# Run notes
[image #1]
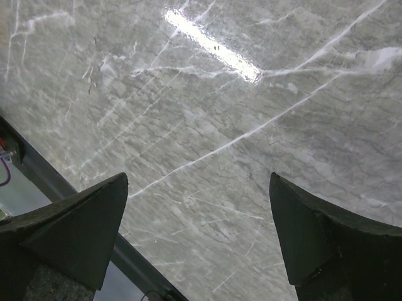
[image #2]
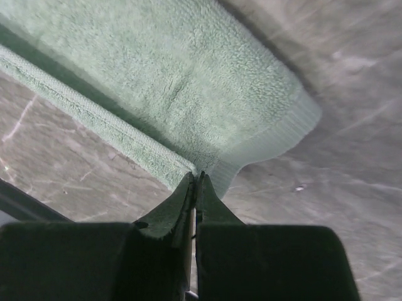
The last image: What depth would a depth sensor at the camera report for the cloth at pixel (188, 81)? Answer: 14.2 cm
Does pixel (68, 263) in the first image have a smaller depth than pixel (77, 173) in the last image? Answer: yep
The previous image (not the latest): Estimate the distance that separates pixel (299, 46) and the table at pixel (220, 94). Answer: 7.3 cm
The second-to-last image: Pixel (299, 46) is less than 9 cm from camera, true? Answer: nope
